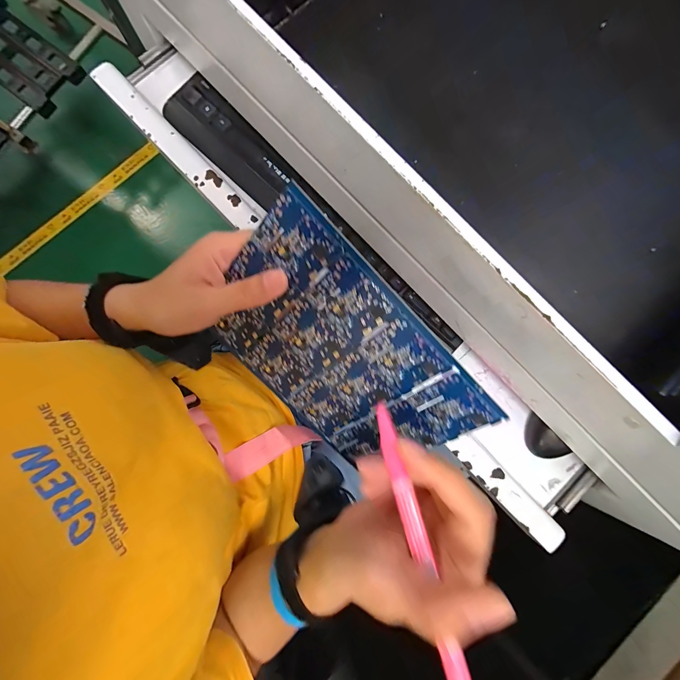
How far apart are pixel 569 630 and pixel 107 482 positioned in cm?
48.1

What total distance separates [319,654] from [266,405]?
0.988 feet

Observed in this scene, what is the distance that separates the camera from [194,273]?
21.0 centimetres

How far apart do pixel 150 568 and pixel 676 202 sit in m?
0.65

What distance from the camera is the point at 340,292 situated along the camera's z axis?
199mm

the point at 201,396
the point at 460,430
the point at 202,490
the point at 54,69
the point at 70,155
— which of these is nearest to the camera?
the point at 460,430

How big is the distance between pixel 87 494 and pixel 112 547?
3.2 cm

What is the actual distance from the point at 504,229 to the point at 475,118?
15.7 centimetres

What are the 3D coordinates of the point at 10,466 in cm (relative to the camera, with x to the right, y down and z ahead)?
(-15.8, 6.1, 15.6)

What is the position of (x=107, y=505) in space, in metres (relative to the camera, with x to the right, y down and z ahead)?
(-0.131, 0.093, 0.183)

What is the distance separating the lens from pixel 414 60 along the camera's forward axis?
0.34 metres

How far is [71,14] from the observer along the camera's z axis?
107.0cm

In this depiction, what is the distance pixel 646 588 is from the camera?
1.057 ft

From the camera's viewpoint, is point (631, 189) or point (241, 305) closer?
point (241, 305)

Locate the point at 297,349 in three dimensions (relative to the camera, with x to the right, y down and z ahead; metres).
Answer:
(-0.031, 0.007, 0.234)

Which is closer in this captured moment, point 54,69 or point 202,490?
point 202,490

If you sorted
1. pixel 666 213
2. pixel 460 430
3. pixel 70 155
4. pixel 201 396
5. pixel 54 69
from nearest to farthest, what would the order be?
pixel 460 430
pixel 201 396
pixel 666 213
pixel 54 69
pixel 70 155

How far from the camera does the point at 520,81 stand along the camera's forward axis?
386mm

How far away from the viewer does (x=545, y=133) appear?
425 millimetres

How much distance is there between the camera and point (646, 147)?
1.340ft

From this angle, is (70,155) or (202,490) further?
(70,155)

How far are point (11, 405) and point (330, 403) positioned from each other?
0.18m

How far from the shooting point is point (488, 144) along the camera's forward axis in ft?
1.42
